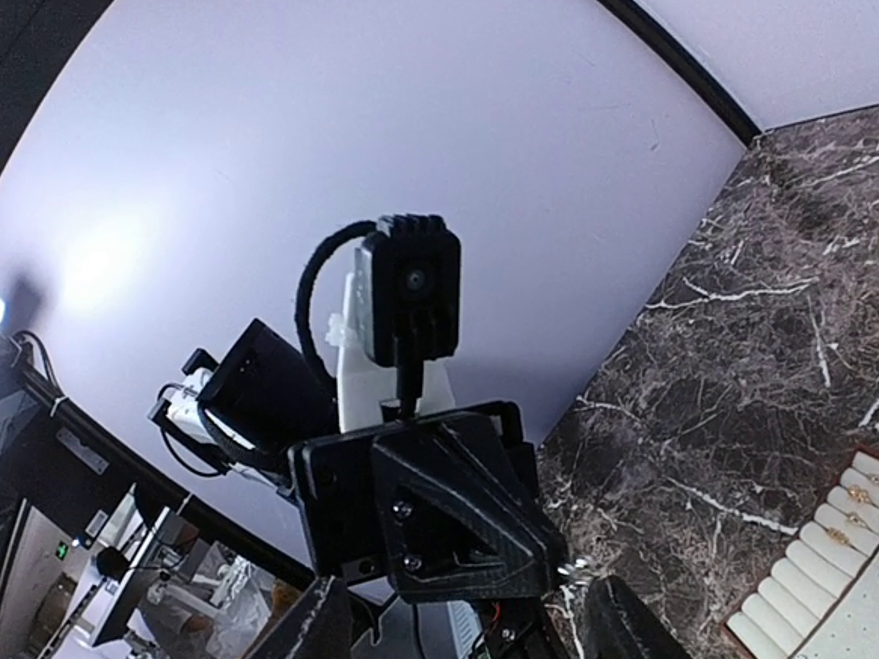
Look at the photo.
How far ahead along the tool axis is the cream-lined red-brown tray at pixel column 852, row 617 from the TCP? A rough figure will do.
56 mm

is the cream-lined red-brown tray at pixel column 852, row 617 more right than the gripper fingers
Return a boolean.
true

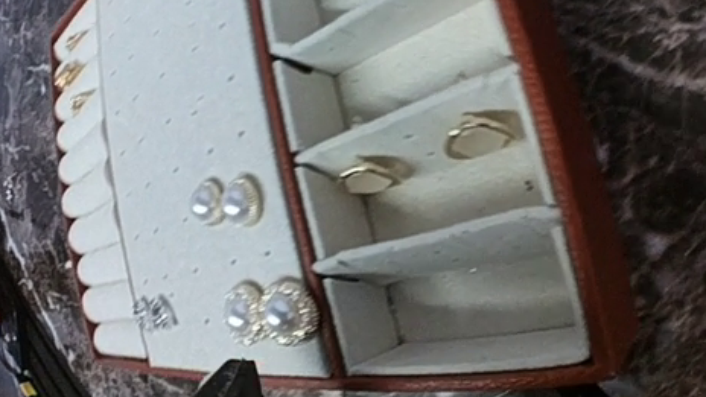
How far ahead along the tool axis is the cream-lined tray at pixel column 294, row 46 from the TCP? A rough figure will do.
48 mm

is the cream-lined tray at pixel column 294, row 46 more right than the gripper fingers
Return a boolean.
false

